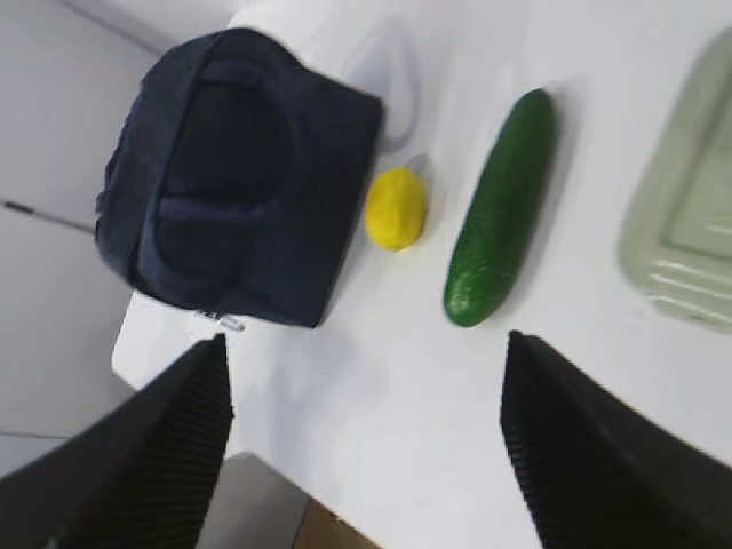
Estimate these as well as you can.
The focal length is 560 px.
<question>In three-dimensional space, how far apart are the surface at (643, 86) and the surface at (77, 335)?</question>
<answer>My estimate is 43.6 inches.</answer>
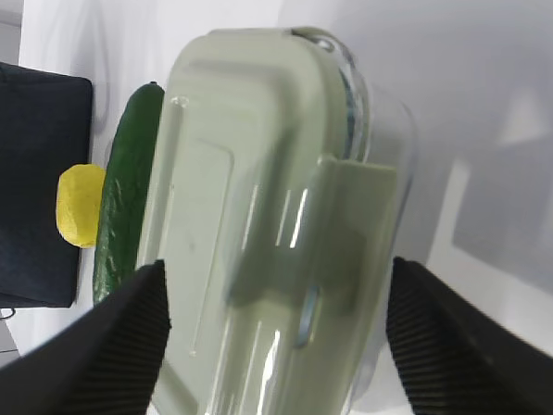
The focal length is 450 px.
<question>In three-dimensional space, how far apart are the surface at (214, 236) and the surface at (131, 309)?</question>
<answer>My estimate is 2.1 inches.</answer>
